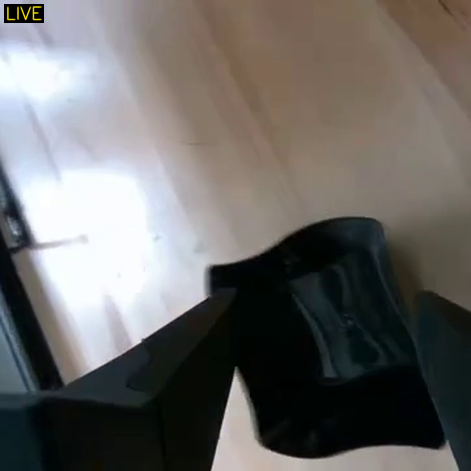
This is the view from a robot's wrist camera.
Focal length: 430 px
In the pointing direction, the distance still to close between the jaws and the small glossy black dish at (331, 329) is 2.5 inches.
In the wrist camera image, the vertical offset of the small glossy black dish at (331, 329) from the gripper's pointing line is 1.8 inches down.
